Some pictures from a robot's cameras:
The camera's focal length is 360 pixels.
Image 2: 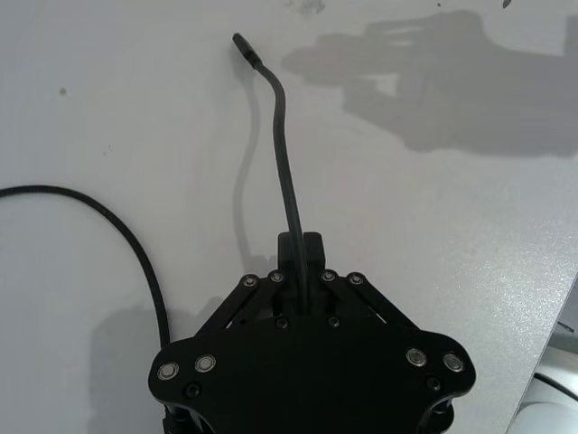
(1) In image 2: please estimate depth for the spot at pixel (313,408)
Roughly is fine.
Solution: 3 inches.
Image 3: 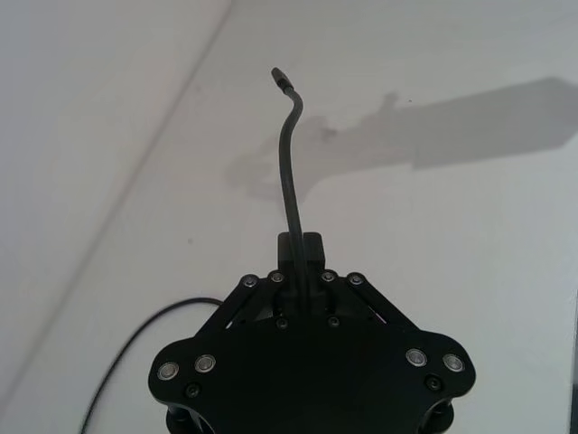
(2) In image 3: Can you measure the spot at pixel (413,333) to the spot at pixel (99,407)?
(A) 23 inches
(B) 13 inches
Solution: B
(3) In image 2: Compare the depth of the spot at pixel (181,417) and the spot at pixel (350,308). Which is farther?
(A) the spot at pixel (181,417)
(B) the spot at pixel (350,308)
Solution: B
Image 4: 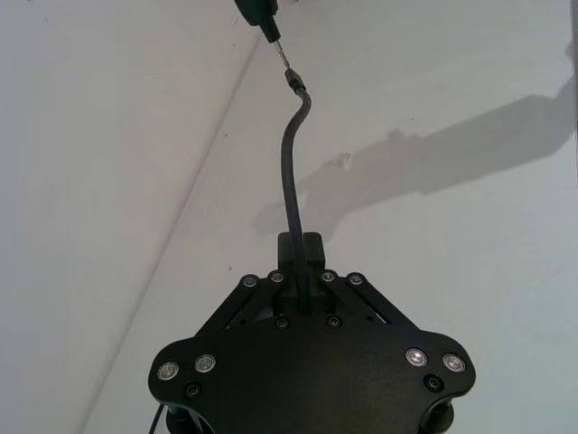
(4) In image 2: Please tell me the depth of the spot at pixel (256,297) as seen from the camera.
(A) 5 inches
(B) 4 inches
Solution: A
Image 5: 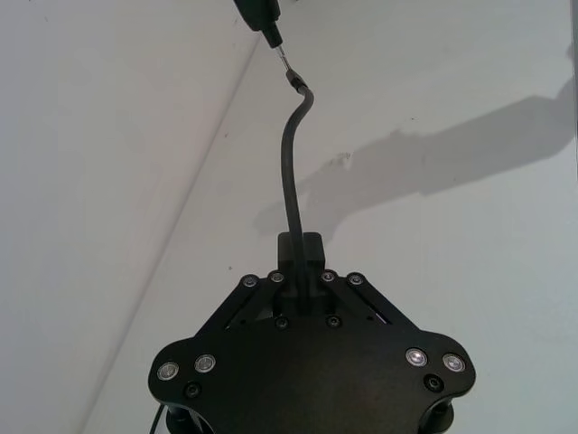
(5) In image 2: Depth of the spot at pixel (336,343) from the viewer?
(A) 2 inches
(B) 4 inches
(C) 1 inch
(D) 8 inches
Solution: B
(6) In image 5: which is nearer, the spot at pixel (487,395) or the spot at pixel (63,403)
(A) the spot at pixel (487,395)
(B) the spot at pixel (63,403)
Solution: A
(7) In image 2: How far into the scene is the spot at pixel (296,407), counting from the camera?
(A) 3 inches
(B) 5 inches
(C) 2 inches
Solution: A
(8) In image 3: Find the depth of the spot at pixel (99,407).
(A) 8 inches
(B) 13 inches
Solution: B
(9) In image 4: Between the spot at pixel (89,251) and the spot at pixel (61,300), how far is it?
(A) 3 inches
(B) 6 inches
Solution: A
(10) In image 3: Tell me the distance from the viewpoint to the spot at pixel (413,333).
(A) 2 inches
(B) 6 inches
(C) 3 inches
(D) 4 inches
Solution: D
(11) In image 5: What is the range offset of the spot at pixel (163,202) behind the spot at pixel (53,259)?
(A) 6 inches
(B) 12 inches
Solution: A
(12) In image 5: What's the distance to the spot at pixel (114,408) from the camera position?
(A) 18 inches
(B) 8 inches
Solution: A
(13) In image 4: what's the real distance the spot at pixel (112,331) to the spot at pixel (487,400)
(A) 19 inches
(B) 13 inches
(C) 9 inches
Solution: A
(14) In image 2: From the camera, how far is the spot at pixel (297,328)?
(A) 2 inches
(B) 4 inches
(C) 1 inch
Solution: B
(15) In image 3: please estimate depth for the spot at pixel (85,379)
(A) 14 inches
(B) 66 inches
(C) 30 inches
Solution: A
